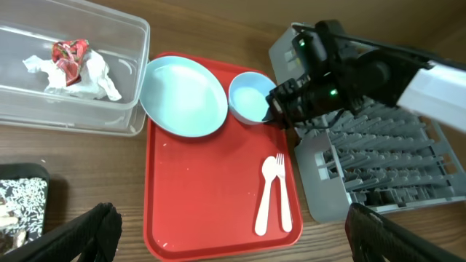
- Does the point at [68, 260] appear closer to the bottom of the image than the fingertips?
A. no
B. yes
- B
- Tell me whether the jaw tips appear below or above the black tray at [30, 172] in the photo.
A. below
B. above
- A
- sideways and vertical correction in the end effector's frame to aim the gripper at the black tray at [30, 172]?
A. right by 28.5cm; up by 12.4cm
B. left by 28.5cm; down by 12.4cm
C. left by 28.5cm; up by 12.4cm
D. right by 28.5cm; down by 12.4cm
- B
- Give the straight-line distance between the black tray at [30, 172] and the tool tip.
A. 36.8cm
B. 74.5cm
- A
